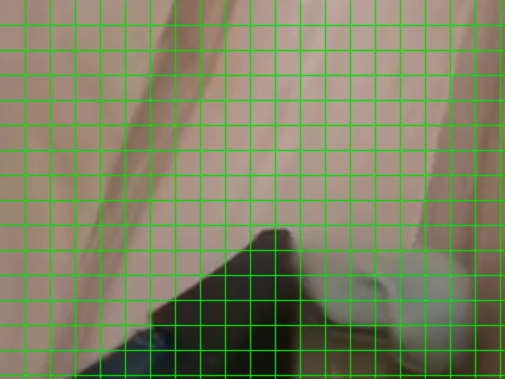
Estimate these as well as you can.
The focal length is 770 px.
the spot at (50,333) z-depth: 0.116 metres
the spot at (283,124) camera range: 0.118 metres
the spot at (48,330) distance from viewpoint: 0.116 metres
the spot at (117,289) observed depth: 0.116 metres
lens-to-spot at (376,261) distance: 0.109 metres
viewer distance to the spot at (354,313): 0.105 metres
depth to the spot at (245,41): 0.123 metres
